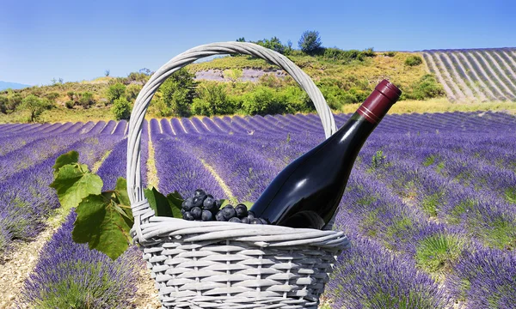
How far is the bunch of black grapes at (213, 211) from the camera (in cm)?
93.8
